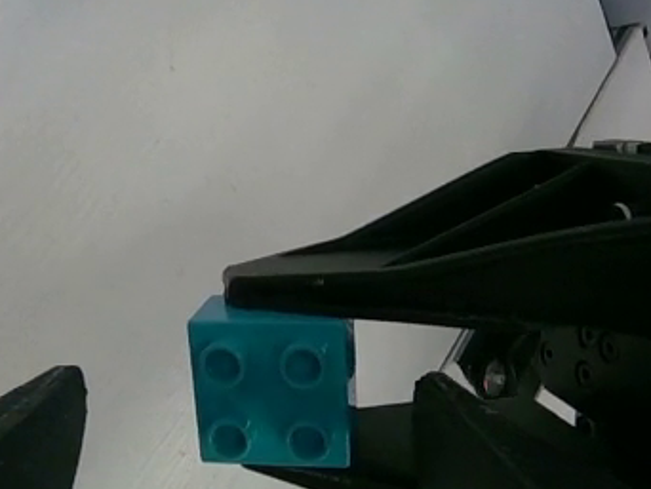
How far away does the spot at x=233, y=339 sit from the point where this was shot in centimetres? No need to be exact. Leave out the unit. 14
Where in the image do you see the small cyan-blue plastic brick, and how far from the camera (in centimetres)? x=273, y=389, 14 cm
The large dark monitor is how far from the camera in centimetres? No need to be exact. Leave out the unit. not in frame
